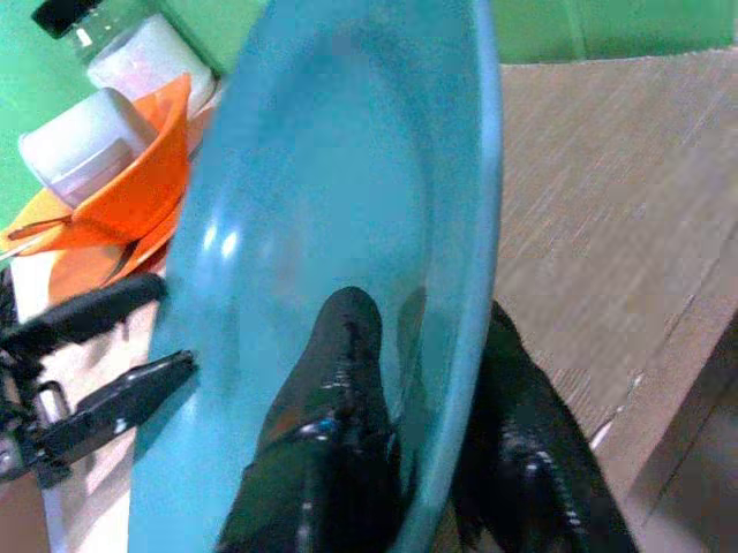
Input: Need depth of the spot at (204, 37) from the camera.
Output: 535 millimeters
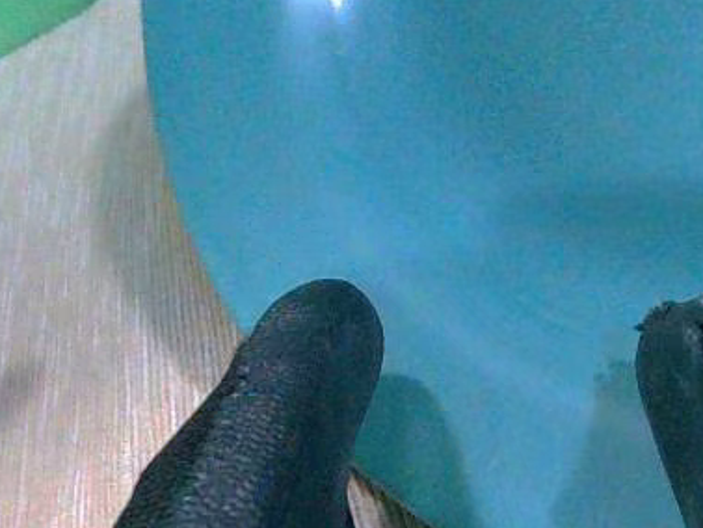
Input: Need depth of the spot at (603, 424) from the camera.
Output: 109 millimeters
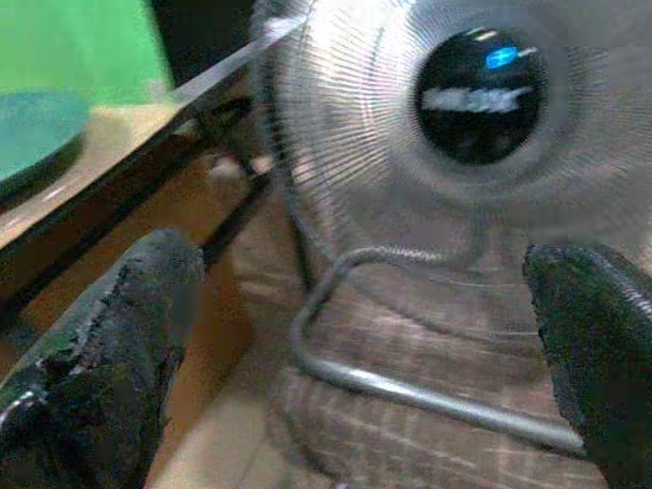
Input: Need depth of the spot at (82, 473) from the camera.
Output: 64 millimeters
